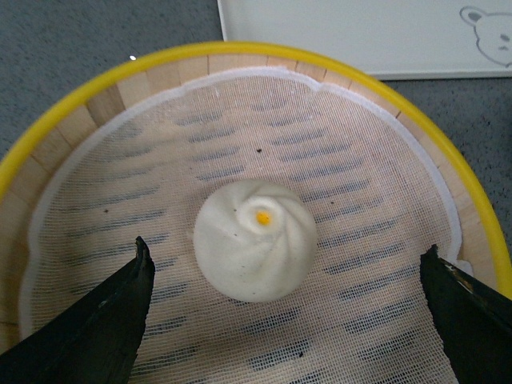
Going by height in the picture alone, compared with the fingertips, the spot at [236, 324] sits lower.
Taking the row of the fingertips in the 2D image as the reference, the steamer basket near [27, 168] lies above it.
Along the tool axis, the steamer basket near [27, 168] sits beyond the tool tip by 4.5 centimetres.
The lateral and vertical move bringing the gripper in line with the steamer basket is 10.6 centimetres to the left and 1.3 centimetres up.
